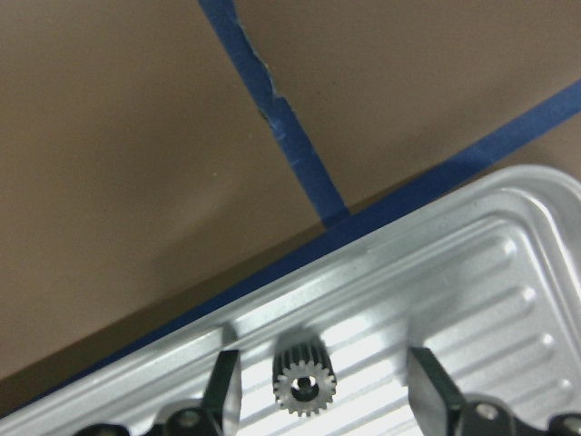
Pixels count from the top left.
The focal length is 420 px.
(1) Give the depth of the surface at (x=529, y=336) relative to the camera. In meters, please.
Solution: 0.156 m.
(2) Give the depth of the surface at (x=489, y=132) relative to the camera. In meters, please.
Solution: 0.147 m.
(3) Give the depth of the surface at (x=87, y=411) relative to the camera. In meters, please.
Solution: 0.151 m.
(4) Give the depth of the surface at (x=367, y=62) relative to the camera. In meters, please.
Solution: 0.143 m.
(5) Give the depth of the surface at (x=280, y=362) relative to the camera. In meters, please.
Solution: 0.144 m.
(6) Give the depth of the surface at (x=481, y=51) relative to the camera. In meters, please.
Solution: 0.144 m.
